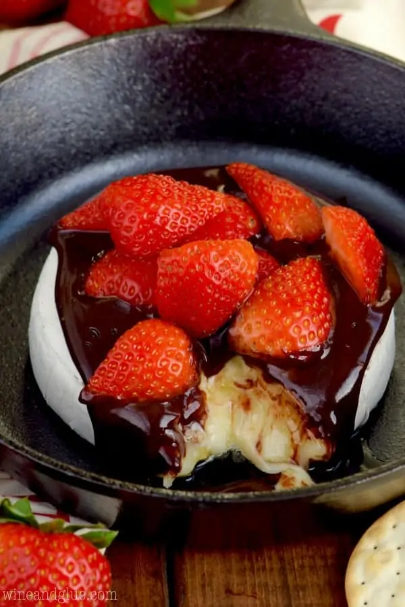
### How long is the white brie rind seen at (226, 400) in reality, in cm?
About 10.1 cm

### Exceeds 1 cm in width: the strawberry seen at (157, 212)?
Yes

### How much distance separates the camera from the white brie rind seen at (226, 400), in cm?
About 40.6 cm

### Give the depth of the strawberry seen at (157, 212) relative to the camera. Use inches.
About 16.1 in

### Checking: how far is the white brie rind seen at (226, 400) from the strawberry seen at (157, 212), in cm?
About 6.0 cm

